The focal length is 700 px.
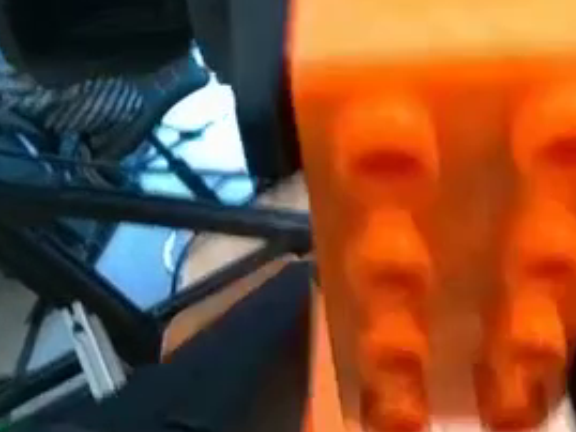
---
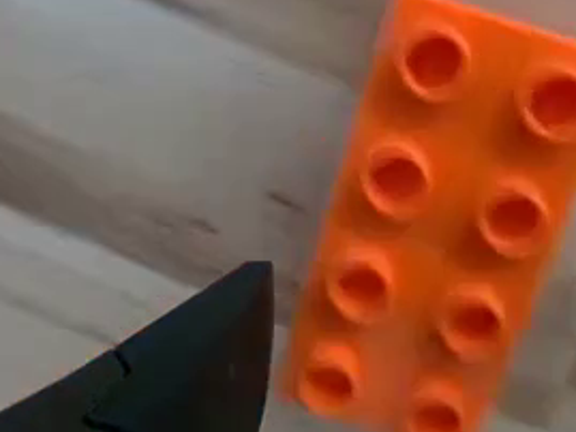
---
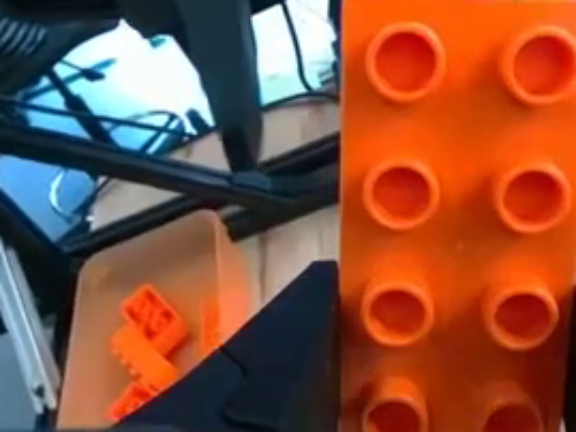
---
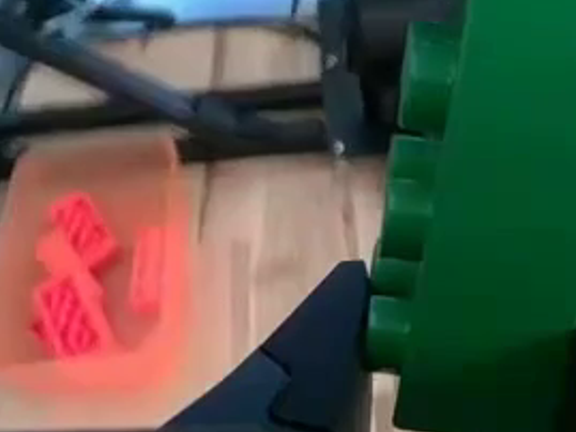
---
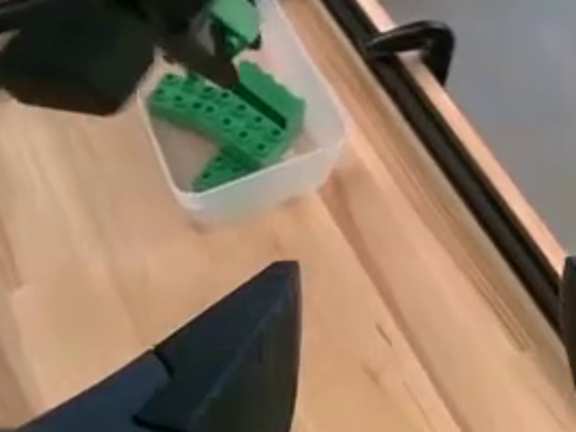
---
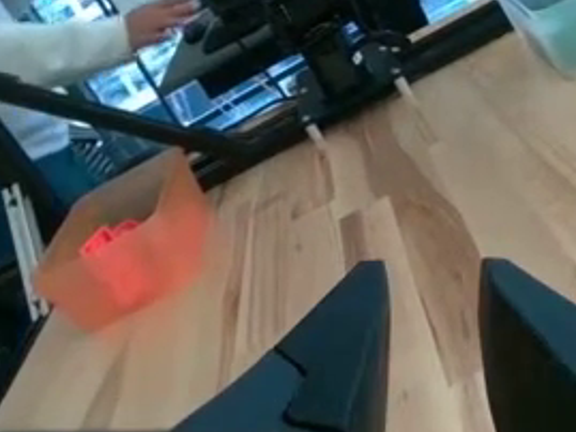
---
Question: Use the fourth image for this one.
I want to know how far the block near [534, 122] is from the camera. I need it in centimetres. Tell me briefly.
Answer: 7.1 cm.

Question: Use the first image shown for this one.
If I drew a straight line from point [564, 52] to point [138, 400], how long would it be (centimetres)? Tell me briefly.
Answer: roughly 5.0 cm

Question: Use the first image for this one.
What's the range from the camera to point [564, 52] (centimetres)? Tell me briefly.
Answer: 5.7 cm or so.

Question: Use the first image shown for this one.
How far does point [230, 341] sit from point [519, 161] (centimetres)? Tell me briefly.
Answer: About 3.8 cm, straight-line.

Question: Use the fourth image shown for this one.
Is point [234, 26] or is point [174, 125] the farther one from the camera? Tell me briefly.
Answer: That's point [234, 26].

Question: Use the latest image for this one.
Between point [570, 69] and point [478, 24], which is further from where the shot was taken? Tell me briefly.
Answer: point [478, 24]

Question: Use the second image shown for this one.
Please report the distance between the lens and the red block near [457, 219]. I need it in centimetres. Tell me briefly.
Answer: Its depth is about 9.6 cm.

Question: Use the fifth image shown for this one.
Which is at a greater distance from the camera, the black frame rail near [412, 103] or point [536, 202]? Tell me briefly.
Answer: Point [536, 202], it's more distant.

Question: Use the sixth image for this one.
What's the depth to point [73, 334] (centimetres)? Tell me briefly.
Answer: Close to 65.3 cm.

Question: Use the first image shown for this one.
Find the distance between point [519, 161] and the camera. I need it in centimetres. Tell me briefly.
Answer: About 6.2 cm from the camera.

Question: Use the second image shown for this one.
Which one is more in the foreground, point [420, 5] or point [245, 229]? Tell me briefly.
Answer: The closer one is point [420, 5].

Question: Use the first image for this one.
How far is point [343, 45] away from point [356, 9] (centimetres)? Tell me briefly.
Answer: It comes to 0.6 cm.

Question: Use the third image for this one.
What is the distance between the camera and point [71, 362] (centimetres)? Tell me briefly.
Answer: The camera is 53.8 cm from point [71, 362].

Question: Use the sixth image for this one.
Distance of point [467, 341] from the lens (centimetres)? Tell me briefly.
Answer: 36.6 cm or so.

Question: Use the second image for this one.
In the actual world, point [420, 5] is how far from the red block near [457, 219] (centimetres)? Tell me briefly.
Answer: The distance is about 3.0 cm.

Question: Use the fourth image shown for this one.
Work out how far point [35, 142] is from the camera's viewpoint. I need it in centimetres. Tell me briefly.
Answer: Around 62.3 cm.

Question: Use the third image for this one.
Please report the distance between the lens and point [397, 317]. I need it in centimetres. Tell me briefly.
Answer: The camera is 9.1 cm from point [397, 317].

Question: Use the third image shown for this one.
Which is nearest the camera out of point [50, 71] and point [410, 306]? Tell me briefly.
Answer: point [410, 306]

